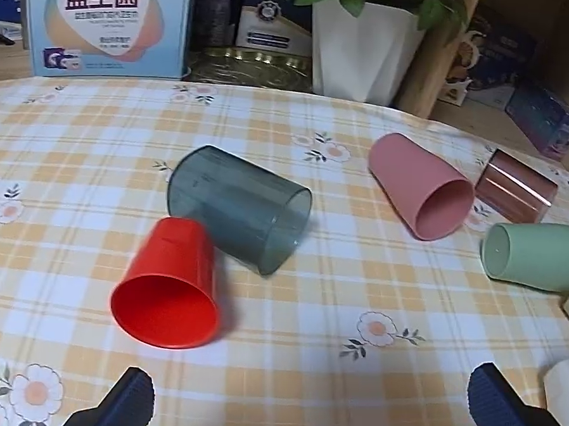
If a grasp were aimed at the exact centre of this view, on which side of the pink cup at [404, 179] would the gripper close, right or left?
(A) right
(B) left

B

Would the red cup at [165, 305] mostly fit inside a crop of the image's left half?
(A) yes
(B) no

A

If a tape measure were stretched from the green cup at [545, 256] to the pink cup at [404, 179], which way would it unroll in the image, left or right?
(A) right
(B) left

B

In the camera's view, which way would the red cup at [165, 305] need to slide to line up with the green cup at [545, 256]: right or left?
(A) left
(B) right

B

